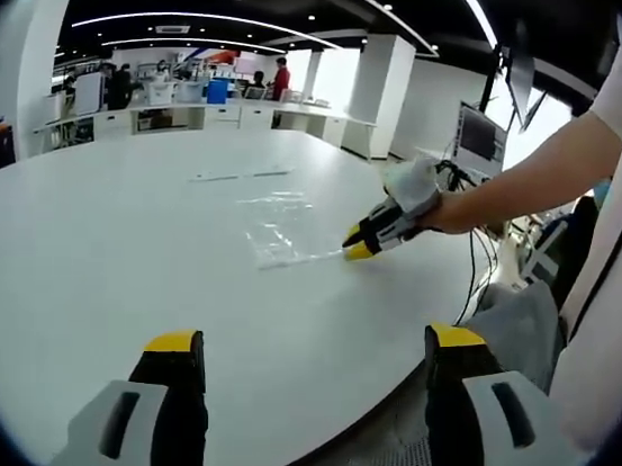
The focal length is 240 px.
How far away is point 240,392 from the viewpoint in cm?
18.9

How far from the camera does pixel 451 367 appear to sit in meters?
0.07

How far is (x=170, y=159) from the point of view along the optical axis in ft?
2.04

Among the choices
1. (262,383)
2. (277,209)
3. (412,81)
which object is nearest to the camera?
(262,383)

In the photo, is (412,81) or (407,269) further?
(412,81)

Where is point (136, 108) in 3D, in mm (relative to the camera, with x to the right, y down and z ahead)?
(-1638, -1130, 1549)

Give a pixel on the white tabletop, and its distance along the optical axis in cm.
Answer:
(115, 253), 28.0 cm

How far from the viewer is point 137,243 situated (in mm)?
314

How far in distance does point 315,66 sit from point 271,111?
4.18 metres

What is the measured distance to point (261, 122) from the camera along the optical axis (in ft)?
8.22

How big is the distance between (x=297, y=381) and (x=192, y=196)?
0.42 m

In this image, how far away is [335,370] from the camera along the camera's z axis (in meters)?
0.23

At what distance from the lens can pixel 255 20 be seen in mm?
3705

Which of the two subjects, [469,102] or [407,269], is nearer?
[407,269]

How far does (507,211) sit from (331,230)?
326 millimetres

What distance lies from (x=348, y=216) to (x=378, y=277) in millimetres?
195

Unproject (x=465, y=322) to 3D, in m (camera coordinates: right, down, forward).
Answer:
(0.241, 0.144, 0.298)

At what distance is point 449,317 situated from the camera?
12.68 inches
